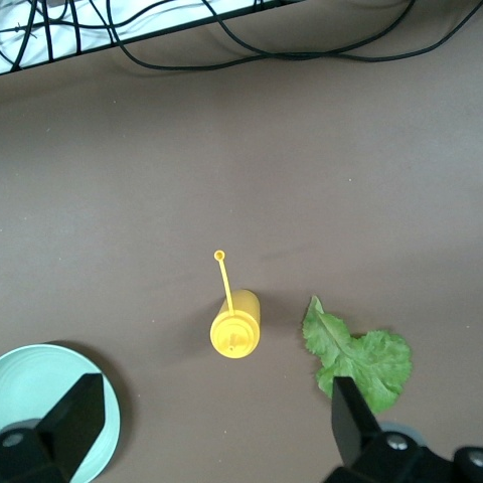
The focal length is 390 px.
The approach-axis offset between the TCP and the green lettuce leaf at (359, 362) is 316 mm.
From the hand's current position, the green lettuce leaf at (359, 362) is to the right.
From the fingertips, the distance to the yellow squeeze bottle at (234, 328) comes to 197 mm.
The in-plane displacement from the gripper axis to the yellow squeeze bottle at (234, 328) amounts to 1 mm right and 42 mm down.
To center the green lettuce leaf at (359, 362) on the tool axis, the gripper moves 157 mm right and 130 mm down.
